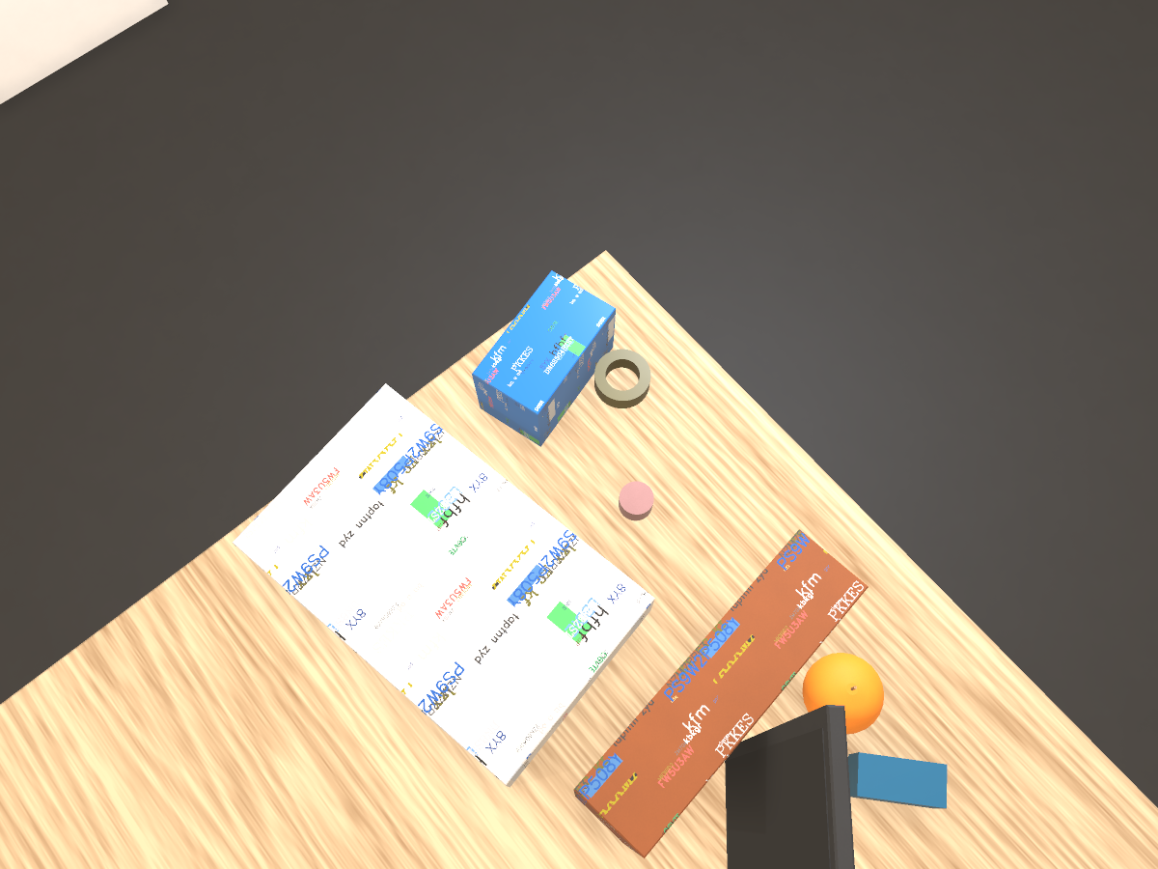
In three-dimensional space, how far apart are the cap at pixel column 636, row 500 and the box at pixel column 544, row 357? No need to be exact. Use a full sentence. -> Measured point to point, the cap at pixel column 636, row 500 and the box at pixel column 544, row 357 are 15 centimetres apart.
Report the depth value at the spot at column 360, row 399. No need to be exact. Use a full sentence. -> The spot at column 360, row 399 appears at a camera distance of 166 centimetres.
Depth to the box at pixel column 544, row 357, please. No need to be exact. Use a full sentence. -> Relative to the camera, the box at pixel column 544, row 357 sits at a depth of 87 centimetres.
What's the camera's distance to the spot at column 427, row 533? No need to be exact. Use a full sentence. -> The range from the camera to the spot at column 427, row 533 is 84 centimetres.
Let me know the depth of the cap at pixel column 636, row 500. No need to be exact. Use a full sentence. -> The cap at pixel column 636, row 500 lies at roughly 89 centimetres from the camera.
